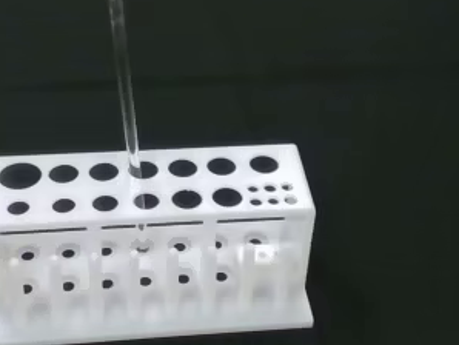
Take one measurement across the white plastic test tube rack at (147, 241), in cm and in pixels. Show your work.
Real span ~ 13.1 cm
Edges: (144, 151), (154, 335)
Span in pixels = sqrt((154 - 144)**2 + (335 - 151)**2) = 184 px
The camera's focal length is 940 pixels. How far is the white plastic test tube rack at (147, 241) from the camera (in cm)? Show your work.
Distance = focal length * real span / span in pixels = 940 * 13.1 / 184 = 66.9 cm
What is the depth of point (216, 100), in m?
0.888
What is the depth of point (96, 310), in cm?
66.7
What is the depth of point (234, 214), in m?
0.647
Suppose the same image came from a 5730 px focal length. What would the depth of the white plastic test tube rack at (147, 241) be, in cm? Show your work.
Distance = focal length * real span / span in pixels = 5730 * 13.1 / 184 = 408.0 cm
